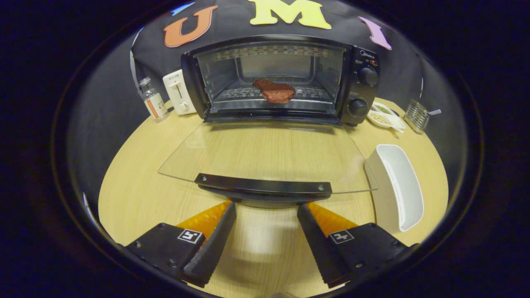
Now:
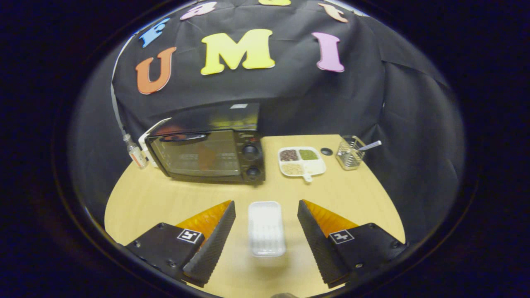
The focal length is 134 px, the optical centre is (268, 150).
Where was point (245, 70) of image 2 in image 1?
[301, 26]
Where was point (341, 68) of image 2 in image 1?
[389, 47]
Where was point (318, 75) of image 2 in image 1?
[373, 45]
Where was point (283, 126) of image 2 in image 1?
hidden
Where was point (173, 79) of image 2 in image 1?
[213, 28]
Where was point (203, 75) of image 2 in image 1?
[253, 24]
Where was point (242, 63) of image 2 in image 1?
[297, 20]
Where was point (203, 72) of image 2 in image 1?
[252, 22]
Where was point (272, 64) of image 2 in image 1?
[329, 27]
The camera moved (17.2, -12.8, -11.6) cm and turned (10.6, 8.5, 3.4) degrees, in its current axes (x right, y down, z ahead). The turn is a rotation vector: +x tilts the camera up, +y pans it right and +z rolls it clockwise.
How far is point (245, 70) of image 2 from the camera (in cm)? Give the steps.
Match in image 1: (301, 26)
Lens distortion: too large to triangulate
Estimated depth ≈ 50.7 cm
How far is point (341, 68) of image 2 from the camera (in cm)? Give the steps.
Match in image 1: (389, 47)
Lens distortion: too large to triangulate
Estimated depth ≈ 46.8 cm
